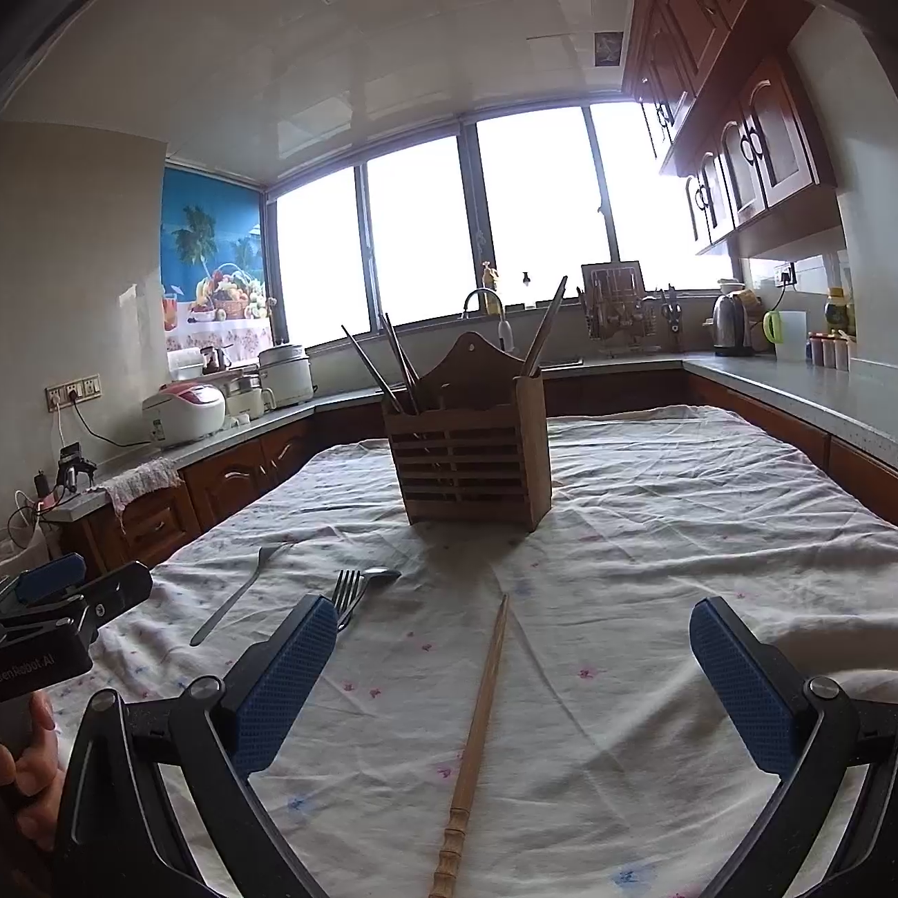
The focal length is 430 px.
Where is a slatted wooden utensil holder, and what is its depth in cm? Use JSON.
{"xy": [472, 453], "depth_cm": 38.9}
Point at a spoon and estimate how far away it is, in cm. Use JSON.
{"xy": [376, 575], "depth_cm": 32.6}
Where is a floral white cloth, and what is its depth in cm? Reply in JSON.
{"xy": [618, 784], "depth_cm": 13.7}
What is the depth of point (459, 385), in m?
0.400
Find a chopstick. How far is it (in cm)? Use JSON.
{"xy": [457, 811], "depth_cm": 13.2}
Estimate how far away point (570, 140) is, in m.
1.753
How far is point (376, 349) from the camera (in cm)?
212.5
